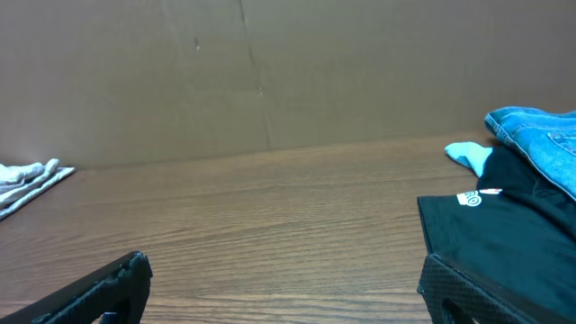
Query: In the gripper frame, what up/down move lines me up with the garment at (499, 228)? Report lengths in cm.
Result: down: 13.0
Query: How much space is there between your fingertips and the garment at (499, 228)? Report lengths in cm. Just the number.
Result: 33.1
